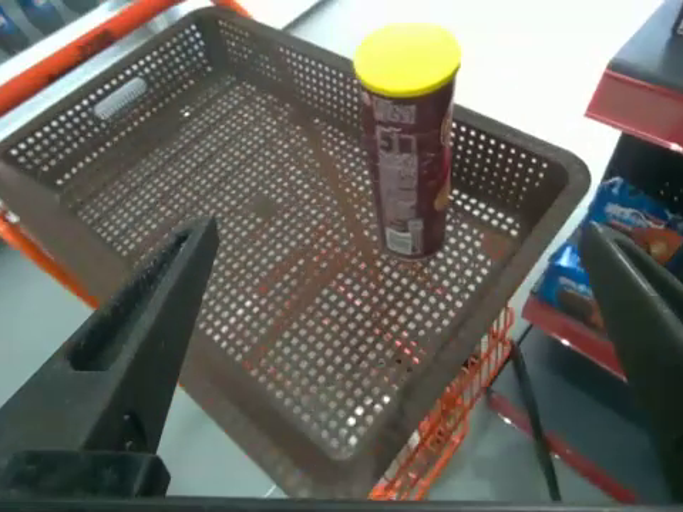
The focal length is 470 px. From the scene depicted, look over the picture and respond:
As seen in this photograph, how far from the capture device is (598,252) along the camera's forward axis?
4.52 inches

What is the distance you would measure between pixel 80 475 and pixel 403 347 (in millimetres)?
382

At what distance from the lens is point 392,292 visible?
0.459m

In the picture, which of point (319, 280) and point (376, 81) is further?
point (319, 280)

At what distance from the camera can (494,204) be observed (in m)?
0.480

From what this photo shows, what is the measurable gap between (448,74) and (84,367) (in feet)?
0.870

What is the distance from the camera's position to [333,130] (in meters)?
0.566

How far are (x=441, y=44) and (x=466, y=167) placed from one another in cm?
19.6

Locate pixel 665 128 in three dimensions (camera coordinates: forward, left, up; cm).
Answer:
(37.2, -26.7, 10.5)

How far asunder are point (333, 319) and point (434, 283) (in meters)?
0.105

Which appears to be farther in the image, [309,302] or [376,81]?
[309,302]

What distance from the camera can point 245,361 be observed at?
17.05 inches

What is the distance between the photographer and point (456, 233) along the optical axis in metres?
0.477

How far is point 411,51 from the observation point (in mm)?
299

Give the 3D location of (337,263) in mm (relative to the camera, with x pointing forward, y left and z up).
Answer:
(481, 3, -8)

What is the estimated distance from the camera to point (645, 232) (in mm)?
681

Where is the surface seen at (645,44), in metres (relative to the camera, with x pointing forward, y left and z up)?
(0.385, -0.259, 0.180)

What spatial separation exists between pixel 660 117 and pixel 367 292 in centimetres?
29.5

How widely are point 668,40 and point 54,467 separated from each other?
0.500 metres

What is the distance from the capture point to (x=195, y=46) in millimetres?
621
